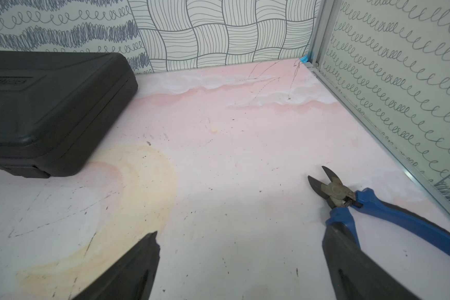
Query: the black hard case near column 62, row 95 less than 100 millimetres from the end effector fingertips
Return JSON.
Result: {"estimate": false}
